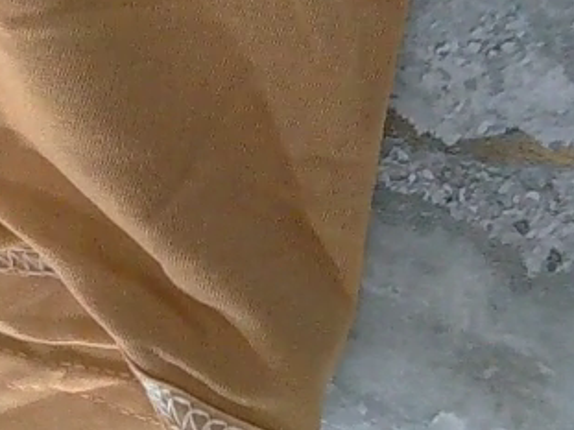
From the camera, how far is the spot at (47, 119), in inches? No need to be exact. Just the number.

4

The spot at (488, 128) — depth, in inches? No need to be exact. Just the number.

4

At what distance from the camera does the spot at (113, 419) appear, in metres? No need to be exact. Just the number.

0.12

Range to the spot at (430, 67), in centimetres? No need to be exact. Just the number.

11

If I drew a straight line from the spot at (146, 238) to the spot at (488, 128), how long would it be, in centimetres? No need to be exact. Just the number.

5

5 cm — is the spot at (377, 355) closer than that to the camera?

no

